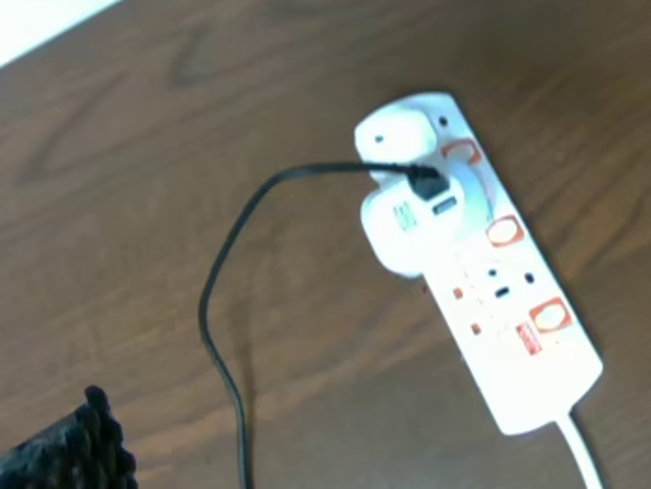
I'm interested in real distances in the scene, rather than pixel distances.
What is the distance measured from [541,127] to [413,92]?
88 millimetres

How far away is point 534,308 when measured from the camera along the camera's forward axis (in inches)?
12.62

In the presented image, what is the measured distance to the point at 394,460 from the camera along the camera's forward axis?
355 mm

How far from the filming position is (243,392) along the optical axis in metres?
0.394

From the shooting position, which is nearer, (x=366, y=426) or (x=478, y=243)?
(x=478, y=243)

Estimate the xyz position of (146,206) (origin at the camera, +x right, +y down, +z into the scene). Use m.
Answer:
(-0.124, -0.028, 0.447)

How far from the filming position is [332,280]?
38.9 centimetres

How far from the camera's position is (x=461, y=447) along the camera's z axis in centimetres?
34.4

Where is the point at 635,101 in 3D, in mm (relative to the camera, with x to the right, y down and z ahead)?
(192, -88, 350)

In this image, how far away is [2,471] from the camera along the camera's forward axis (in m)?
0.079

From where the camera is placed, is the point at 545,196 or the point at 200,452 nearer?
the point at 545,196

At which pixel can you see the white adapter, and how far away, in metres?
(409, 232), 0.319 metres

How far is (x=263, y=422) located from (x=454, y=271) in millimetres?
152

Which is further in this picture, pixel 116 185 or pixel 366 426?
pixel 116 185

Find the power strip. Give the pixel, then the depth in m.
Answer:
(513, 303), 0.325 m

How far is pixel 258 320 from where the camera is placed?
1.315 feet

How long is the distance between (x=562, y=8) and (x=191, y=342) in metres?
0.328

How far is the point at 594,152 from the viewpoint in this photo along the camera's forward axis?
1.155 ft

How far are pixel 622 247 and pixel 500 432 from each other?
128 millimetres

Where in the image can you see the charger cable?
(204, 305)

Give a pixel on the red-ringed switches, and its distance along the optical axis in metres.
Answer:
[504,232], 0.336 metres
